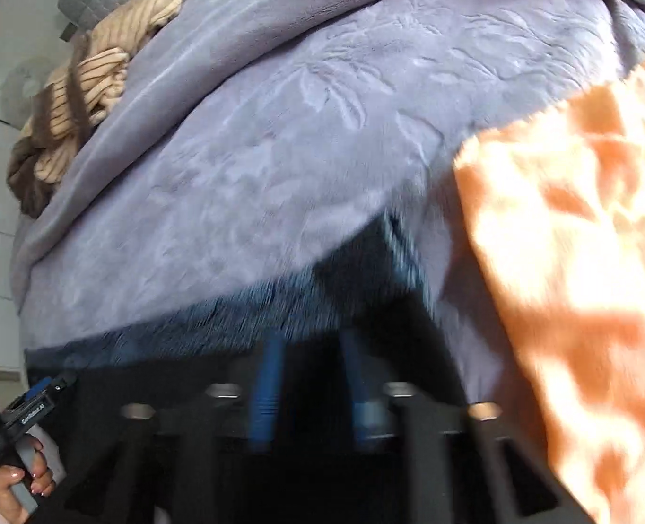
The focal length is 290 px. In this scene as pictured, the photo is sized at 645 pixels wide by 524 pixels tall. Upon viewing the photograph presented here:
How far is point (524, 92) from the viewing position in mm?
97

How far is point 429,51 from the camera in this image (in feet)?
0.400

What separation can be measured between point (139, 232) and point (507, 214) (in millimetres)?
234

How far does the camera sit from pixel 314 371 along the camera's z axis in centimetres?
12.5

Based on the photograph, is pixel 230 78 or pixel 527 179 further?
pixel 230 78

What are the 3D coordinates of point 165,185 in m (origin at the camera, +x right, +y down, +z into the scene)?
(-0.115, -0.057, 0.187)

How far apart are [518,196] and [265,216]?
12.0cm

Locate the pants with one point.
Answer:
(203,392)

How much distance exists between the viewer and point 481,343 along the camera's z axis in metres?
0.104

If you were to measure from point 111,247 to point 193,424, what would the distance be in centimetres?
22.5

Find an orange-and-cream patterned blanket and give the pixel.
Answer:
(590, 279)

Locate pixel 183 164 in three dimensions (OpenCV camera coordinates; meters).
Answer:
(-0.098, -0.069, 0.181)

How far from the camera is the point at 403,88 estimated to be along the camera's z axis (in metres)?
0.128

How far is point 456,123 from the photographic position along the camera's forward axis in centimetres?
11.6

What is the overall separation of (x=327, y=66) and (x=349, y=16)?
0.162 feet

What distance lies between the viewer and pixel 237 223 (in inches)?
6.14

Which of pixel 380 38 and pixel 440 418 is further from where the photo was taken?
pixel 380 38

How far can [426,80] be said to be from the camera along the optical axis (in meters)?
0.123

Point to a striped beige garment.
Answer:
(79,104)

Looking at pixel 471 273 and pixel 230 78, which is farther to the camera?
pixel 230 78
